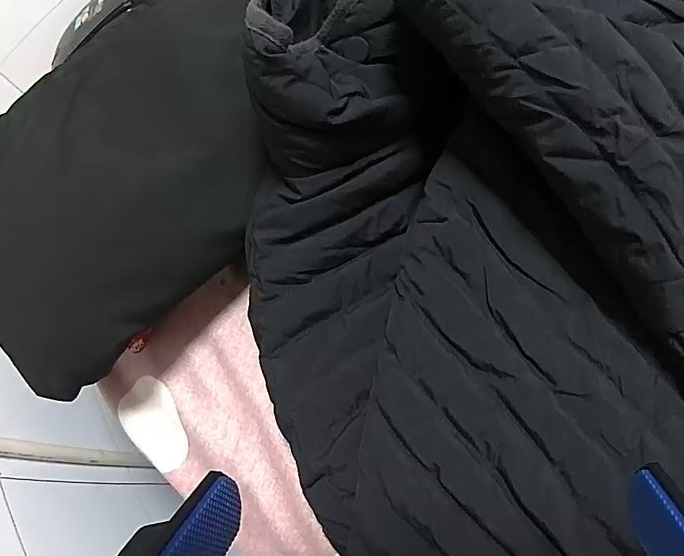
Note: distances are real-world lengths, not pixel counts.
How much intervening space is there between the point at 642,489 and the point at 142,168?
28.5 cm

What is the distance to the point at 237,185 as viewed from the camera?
0.885 feet

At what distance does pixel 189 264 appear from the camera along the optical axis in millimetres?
270

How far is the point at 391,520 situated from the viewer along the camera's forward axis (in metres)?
0.197

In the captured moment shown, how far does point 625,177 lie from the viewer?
0.543ft

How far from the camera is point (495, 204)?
0.700 feet

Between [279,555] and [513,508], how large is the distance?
0.513 ft

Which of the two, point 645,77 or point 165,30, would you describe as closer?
point 645,77

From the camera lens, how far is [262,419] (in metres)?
0.278

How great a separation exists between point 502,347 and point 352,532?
0.367 ft

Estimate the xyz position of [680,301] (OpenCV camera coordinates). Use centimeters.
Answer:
(13.7, 0.7, 16.5)

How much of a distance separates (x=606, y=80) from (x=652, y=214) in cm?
5.9

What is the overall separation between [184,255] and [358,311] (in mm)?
106

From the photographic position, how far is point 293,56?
0.654 feet

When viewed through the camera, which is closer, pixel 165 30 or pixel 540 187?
pixel 540 187

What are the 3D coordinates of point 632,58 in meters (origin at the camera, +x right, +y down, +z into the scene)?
(0.115, -0.096, 0.162)

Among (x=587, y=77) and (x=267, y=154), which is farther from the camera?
(x=267, y=154)

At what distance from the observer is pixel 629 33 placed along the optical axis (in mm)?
168

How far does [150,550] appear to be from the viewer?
7.7cm

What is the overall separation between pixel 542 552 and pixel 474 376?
8.6 cm

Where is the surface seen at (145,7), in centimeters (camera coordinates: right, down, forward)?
(-16.2, -21.0, 31.5)
